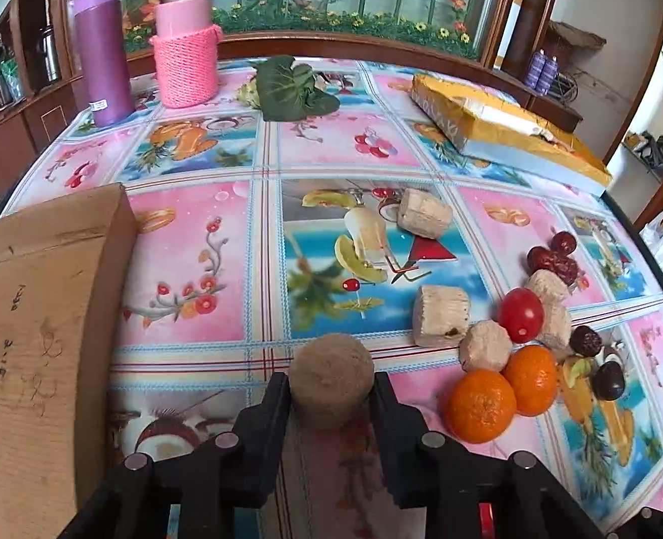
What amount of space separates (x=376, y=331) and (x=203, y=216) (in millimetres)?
132

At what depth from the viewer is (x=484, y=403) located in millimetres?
105

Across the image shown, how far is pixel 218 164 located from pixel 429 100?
0.265 meters

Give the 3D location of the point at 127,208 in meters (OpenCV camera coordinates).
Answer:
(-0.123, -0.040, 0.155)

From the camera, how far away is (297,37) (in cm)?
90.3

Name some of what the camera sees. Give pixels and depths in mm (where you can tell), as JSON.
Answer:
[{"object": "purple flask", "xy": [103, 47]}, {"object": "green leaf", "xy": [292, 88], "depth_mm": 285}, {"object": "pink knitted bottle", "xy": [186, 47]}, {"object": "yellow box", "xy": [508, 123]}, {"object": "open flat cardboard box", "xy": [30, 314]}]

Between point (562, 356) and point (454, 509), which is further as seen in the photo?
point (562, 356)

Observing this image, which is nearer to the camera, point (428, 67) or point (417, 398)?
point (417, 398)

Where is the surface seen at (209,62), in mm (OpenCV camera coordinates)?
(-144, -255, 291)

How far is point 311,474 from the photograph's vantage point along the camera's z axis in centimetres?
10.4

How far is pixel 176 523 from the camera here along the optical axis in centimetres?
8.0

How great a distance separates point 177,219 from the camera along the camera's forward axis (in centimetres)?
18.7

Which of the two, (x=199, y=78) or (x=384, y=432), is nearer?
(x=384, y=432)

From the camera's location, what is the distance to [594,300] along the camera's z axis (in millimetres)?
189

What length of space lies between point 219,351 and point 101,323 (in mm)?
60

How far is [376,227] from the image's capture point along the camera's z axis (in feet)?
0.653

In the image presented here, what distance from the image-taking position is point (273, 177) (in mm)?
223

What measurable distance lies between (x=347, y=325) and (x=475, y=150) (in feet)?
0.813
